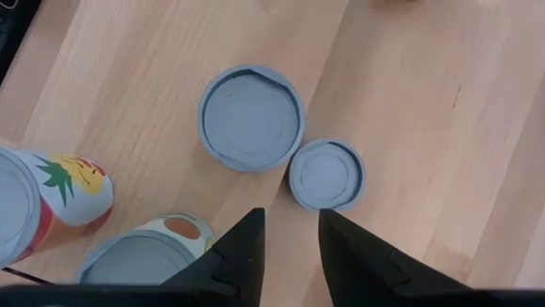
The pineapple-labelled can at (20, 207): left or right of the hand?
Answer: left
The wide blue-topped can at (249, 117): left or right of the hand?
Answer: left
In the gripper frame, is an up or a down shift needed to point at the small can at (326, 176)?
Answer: down
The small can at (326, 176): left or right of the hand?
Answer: right
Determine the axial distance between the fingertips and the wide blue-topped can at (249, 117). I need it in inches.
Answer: 3.7 in
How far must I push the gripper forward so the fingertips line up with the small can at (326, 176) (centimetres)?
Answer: 14.8 cm
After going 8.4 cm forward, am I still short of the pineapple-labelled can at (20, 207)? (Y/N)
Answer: N
